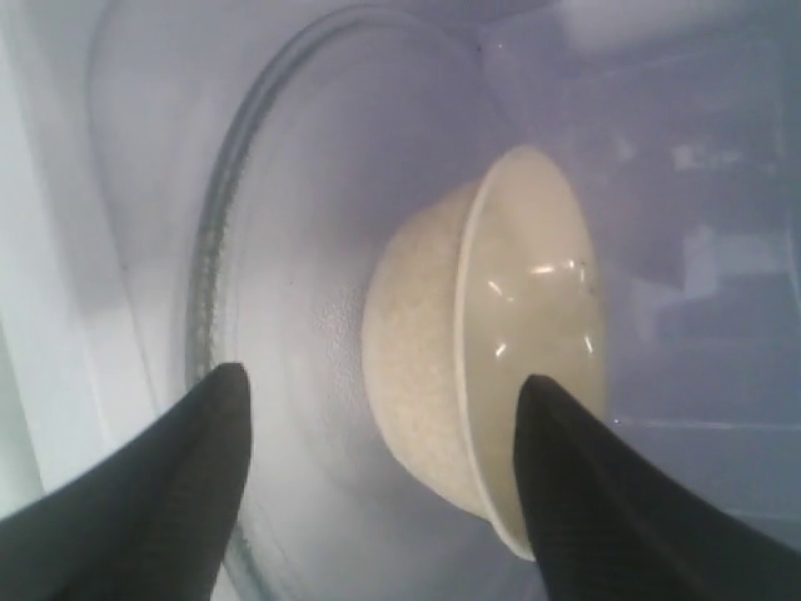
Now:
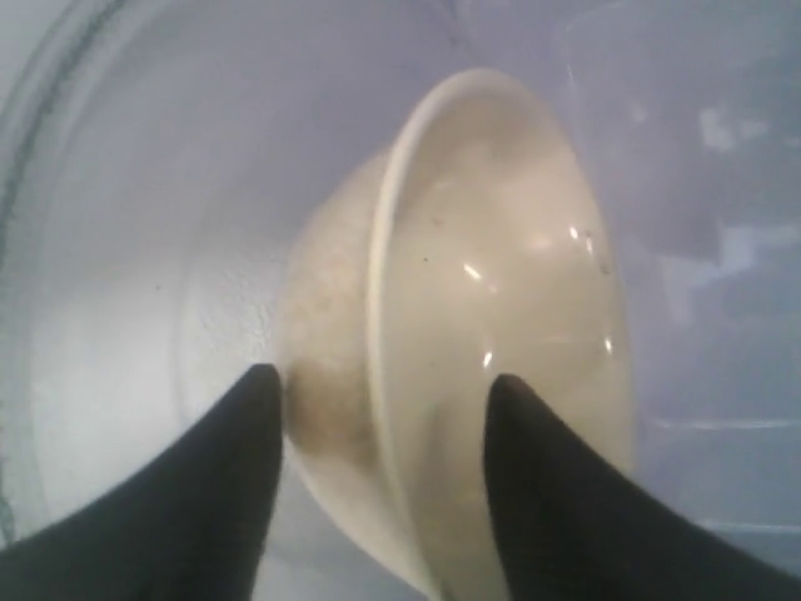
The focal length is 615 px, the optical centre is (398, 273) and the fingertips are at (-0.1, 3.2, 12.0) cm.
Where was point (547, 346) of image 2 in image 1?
[551, 347]
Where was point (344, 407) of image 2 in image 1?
[427, 373]
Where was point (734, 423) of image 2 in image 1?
[681, 423]
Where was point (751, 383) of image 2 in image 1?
[698, 391]
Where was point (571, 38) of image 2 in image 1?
[576, 89]
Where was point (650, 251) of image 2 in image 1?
[626, 273]
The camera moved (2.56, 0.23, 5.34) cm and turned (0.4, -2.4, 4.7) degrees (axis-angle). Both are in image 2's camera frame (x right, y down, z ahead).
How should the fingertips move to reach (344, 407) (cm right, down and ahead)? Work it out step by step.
Same point in image 1: (427, 373)
Lens distortion: small
Without the rotation = (427, 373) rotated by (-0.4, 2.4, -4.7) degrees = (461, 374)
Disparity in x = 461 - 344 = 117 px
Pixels from centre = 461 - 398 = 63 px
Depth = (focal length · move right - pixels from centre · move ahead) / disparity = (615 · 2.56 - 63 · 5.34) / 117 = (1574.4 - 336.42) / 117 = 1237.98 / 117 = 10.6 cm
Right of the camera = (x - centre x) · depth / focal length = (344 - 398) · 10.6 / 615 = -0.9 cm
Down from the camera = (y - centre y) · depth / focal length = (407 - 273) · 10.6 / 615 = 2.3 cm
From the fingertips = (right, down, depth) - fingertips = (-0.9, 2.3, 10.6) - (-0.1, 3.2, 12.0) = (-0.8, -0.9, -1.4) cm
Between the fingers? maybe
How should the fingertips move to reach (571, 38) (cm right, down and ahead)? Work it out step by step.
Same point in image 1: (576, 89)
Lens distortion: small
Without the rotation = (576, 89) rotated by (-0.4, 2.4, -4.7) degrees = (588, 76)
Disparity in y = 76 - 38 = 38 px
Pixels from centre = 76 - 273 = -197 px
Depth = (focal length · move down - pixels from centre · move ahead) / disparity = (615 · 0.23 - (-197) · 5.34) / 38 = (141.45 - (-1051.98)) / 38 = 1193.43 / 38 = 31.4 cm
Right of the camera = (x - centre x) · depth / focal length = (571 - 398) · 31.4 / 615 = 8.8 cm
Down from the camera = (y - centre y) · depth / focal length = (38 - 273) · 31.4 / 615 = -12.0 cm
From the fingertips = (right, down, depth) - fingertips = (8.8, -12.0, 31.4) - (-0.1, 3.2, 12.0) = (8.9, -15.2, 19.4) cm
Between the fingers? no
